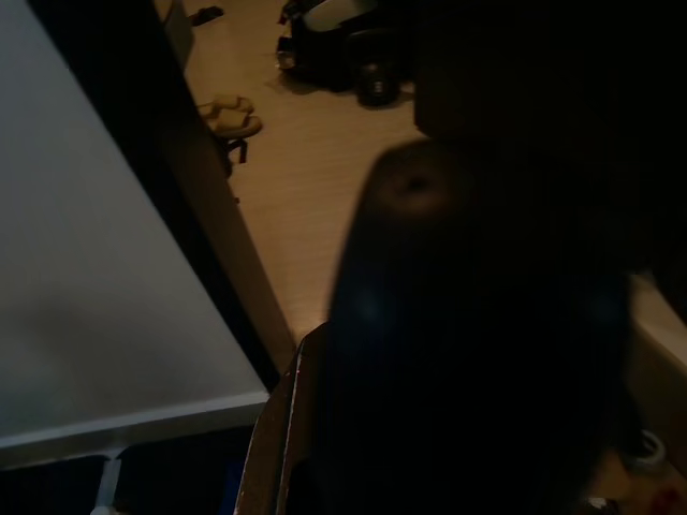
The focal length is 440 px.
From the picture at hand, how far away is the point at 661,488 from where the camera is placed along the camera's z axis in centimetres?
72.1

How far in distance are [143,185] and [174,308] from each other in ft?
0.70

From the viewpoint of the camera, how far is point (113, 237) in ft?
1.60

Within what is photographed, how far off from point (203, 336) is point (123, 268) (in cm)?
17.8

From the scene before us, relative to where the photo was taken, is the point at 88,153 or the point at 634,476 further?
the point at 634,476

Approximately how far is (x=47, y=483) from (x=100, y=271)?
2.045 ft

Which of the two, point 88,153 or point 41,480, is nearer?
point 88,153

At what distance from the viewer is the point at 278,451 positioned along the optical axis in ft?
0.23

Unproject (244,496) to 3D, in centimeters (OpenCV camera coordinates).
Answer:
(-1.5, 3.7, 6.6)

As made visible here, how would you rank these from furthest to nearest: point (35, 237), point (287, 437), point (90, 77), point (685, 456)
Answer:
1. point (685, 456)
2. point (35, 237)
3. point (90, 77)
4. point (287, 437)

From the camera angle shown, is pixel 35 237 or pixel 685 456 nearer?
pixel 35 237

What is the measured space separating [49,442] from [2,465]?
134 millimetres

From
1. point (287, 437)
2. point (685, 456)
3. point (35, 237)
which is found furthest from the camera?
point (685, 456)

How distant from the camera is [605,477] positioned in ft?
2.38

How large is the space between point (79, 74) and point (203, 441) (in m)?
0.75

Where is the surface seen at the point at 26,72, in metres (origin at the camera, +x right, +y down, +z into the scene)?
(-0.256, -0.145, 0.348)

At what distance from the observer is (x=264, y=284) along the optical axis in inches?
31.77

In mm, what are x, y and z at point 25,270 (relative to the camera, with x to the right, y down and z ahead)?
(-375, 23, 507)

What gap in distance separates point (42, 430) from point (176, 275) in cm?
55.3

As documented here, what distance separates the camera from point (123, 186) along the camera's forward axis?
0.44 meters

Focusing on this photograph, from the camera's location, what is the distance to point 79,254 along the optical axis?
50.0cm

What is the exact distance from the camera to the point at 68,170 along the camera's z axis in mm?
418

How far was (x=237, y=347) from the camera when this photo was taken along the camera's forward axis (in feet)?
2.28
